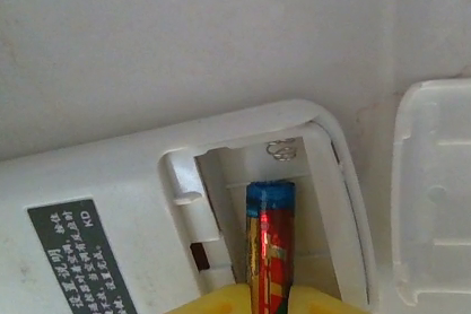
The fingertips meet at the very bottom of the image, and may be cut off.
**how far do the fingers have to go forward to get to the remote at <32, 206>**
Around 0.4 inches

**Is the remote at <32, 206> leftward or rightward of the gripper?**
Left

